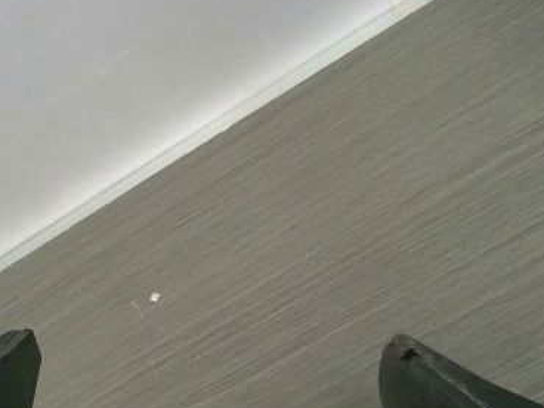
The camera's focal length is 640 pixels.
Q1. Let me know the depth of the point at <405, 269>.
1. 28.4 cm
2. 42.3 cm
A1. 2.

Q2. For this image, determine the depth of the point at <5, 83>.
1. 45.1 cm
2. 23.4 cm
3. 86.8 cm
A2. 1.

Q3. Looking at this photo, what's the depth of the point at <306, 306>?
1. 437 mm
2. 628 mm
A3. 1.

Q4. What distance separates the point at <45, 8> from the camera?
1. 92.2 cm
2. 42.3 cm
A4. 2.

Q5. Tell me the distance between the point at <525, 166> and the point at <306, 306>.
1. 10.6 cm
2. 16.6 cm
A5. 2.

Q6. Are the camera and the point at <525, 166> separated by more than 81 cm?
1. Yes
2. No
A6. 2.

